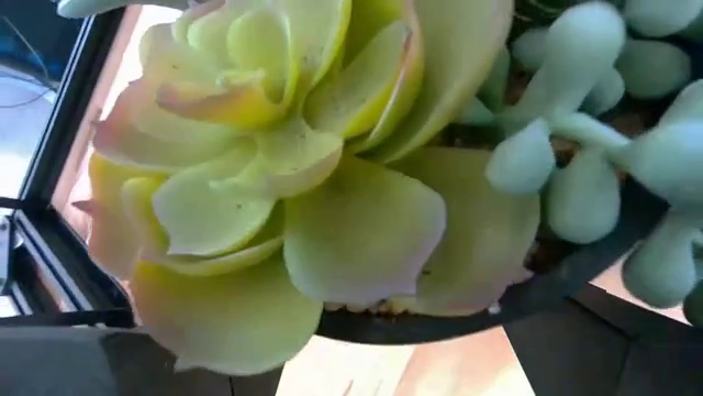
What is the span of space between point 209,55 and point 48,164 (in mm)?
423

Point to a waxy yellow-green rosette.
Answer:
(275, 165)

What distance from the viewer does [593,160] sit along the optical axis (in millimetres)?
59

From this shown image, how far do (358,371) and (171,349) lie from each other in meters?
0.145

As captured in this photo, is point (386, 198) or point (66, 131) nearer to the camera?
point (386, 198)

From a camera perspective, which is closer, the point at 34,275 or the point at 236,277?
the point at 236,277

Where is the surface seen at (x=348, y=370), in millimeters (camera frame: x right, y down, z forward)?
(-3, 86, 180)

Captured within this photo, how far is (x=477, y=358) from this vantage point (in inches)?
6.01

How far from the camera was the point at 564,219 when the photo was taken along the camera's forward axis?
0.197 ft

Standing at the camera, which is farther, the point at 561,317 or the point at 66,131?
the point at 66,131

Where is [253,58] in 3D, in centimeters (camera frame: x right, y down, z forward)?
(-1.8, -2.5, 6.3)

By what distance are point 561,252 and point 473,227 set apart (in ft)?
0.058

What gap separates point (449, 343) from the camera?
0.159 m

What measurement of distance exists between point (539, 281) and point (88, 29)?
18.51 inches

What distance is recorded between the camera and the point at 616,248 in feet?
0.206

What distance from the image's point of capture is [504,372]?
0.147 meters

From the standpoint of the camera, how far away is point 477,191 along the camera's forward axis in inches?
2.47

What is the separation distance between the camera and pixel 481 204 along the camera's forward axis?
6.3cm
